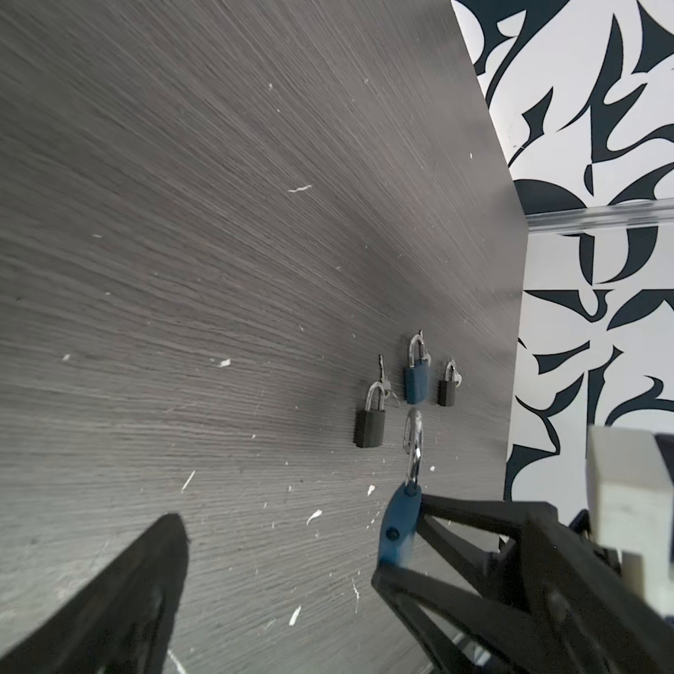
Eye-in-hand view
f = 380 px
Operator: Would the small black padlock at (446,387) need a longer hook than the dark padlock at (368,417) to pull it in to the camera?
Robot: yes
Operator: Which vertical edge of the frame is the closest one to the small black padlock at (446,387), left or right?
Robot: right
Operator: Suppose a depth sensor's output is colored so far things are bright and near things are dark. Which of the small black padlock at (446,387) or the dark padlock at (368,417) shows up darker?
Robot: the dark padlock
